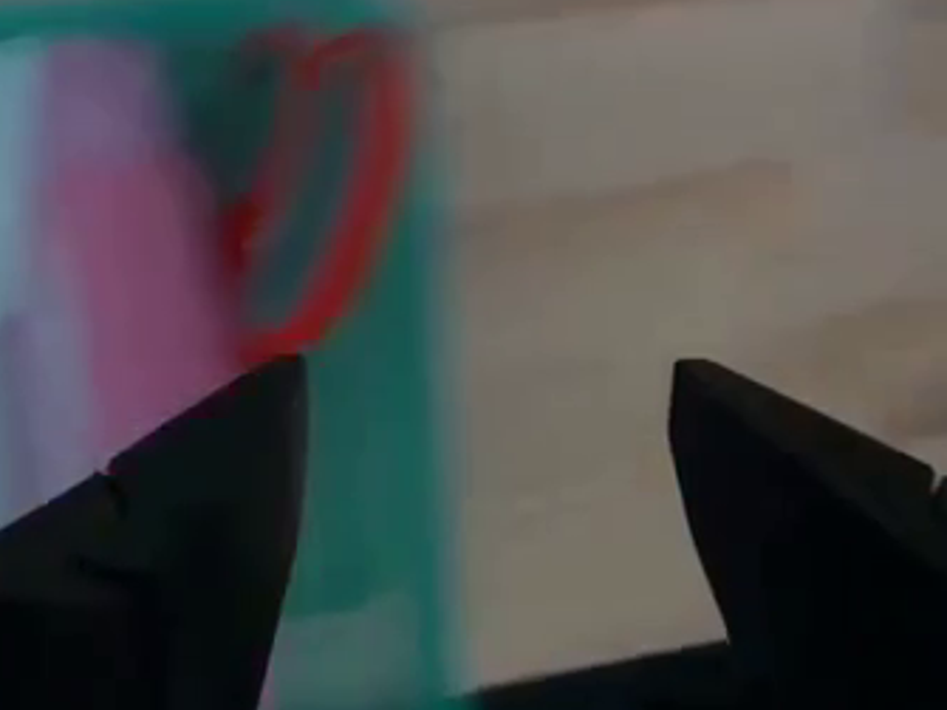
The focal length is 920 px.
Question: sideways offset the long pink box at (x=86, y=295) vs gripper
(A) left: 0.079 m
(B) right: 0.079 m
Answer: A

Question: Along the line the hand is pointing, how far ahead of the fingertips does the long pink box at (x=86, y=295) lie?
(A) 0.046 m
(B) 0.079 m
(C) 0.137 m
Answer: B

